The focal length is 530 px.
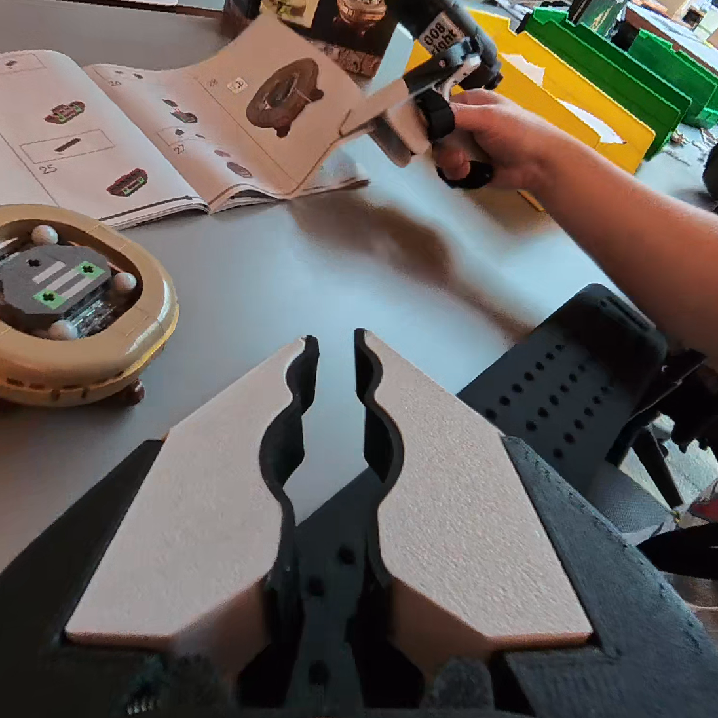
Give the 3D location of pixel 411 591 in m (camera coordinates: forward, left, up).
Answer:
(0.068, -0.007, -0.031)

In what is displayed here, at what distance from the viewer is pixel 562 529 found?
0.077 meters

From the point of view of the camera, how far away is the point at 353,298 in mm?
387

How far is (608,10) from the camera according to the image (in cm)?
128.1

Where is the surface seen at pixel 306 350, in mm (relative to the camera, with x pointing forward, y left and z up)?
(125, 13, 1)

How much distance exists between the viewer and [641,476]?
4.808ft

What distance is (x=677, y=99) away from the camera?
3.226 ft

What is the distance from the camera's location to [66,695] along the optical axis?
0.181ft

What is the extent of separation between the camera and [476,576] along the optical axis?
0.070 metres

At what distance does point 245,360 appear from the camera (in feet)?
0.997

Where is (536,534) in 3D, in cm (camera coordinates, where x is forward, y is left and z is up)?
(7.6, -2.6, -2.6)

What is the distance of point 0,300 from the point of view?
0.207m
